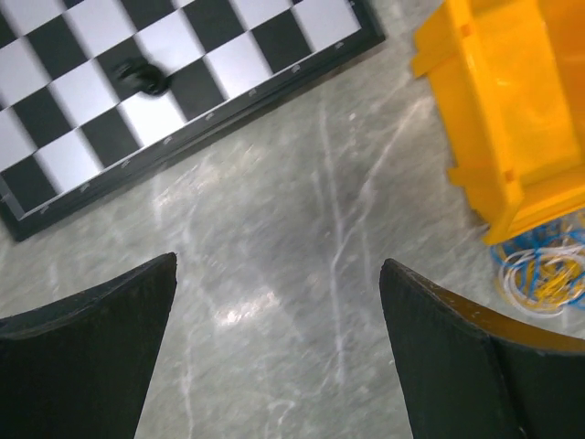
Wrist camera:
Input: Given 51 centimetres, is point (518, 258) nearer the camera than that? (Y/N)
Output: Y
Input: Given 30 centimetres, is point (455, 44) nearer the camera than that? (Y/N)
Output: Y
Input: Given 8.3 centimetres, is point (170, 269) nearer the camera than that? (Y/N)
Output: N
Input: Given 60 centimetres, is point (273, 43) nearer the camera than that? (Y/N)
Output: Y
